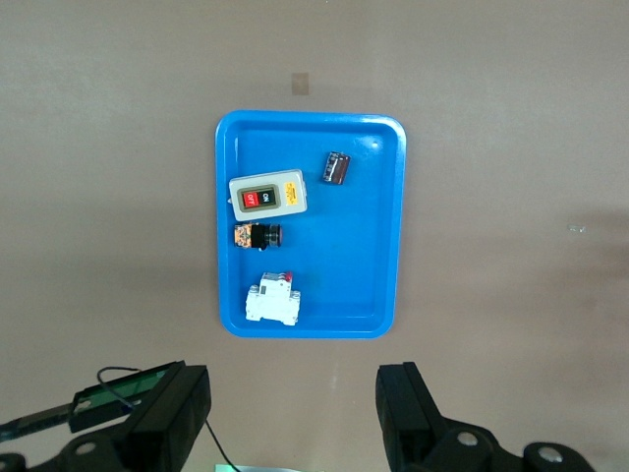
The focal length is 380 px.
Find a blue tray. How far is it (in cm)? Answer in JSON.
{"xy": [339, 250], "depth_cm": 58.7}
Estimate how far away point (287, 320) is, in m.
0.568
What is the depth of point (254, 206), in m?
0.516
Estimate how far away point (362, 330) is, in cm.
58.8
